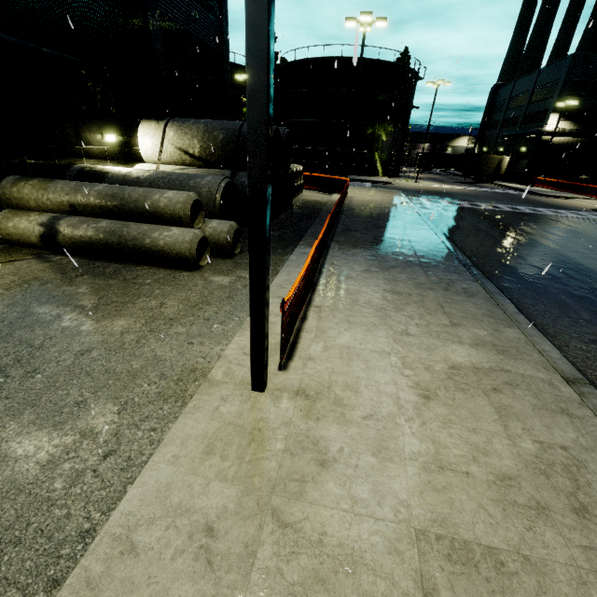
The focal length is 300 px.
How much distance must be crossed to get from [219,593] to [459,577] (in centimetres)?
177

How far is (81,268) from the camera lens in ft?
24.0

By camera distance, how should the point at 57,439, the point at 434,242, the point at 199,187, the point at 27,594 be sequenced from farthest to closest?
the point at 434,242 → the point at 199,187 → the point at 57,439 → the point at 27,594

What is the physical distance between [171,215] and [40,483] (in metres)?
6.12

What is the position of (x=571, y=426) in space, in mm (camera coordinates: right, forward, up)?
(3312, 3623, -1557)

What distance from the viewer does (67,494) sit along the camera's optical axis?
2.74 meters

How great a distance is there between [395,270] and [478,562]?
657cm

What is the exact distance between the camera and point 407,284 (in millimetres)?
7254

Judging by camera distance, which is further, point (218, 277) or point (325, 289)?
point (218, 277)

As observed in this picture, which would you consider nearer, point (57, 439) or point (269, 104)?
point (269, 104)

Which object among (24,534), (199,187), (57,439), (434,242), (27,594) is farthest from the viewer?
(434,242)

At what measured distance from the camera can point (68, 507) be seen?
2641 millimetres

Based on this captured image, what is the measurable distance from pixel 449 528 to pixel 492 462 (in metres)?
0.99

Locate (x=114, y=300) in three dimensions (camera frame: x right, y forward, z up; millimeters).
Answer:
(-3693, 5984, -47)

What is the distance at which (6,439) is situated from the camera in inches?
125

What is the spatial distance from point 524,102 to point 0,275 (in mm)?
65121

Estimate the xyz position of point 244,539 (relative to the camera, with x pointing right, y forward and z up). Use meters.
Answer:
(-0.43, 2.39, -1.93)

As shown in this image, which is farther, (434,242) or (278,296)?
(434,242)

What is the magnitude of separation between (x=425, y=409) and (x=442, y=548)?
1507 millimetres

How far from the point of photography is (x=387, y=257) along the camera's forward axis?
903cm

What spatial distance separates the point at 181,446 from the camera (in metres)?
3.08

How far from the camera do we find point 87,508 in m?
2.64

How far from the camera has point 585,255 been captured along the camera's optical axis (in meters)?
11.7
